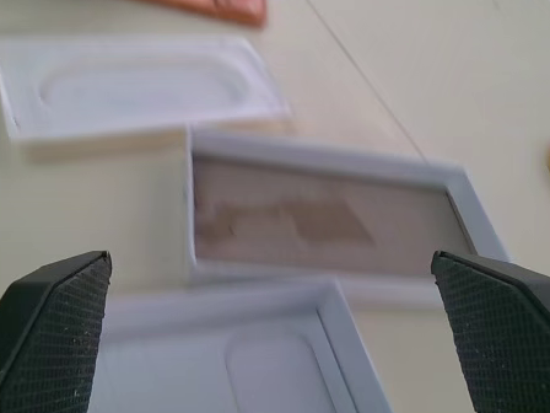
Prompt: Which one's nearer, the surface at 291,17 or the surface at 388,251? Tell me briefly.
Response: That would be the surface at 388,251.

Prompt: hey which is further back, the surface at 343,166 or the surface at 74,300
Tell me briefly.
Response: It would be the surface at 343,166.

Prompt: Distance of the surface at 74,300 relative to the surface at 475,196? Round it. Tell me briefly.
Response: ~30 centimeters

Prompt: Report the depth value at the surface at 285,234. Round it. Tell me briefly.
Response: 25 centimeters, roughly.

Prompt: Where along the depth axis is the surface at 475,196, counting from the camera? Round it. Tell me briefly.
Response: The camera is 32 centimeters from the surface at 475,196.

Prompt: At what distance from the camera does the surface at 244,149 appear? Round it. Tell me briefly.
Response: It's 29 centimeters away.

